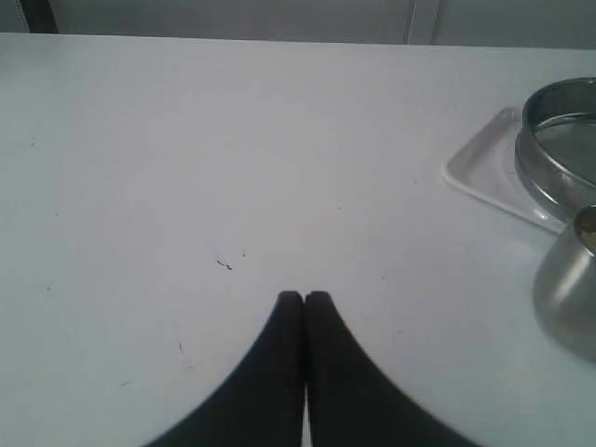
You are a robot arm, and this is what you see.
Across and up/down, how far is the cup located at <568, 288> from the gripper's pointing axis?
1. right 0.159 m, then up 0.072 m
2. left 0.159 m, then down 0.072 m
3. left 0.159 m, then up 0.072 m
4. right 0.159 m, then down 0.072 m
4.
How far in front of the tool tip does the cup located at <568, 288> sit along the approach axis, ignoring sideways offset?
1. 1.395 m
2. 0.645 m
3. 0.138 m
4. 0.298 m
3.
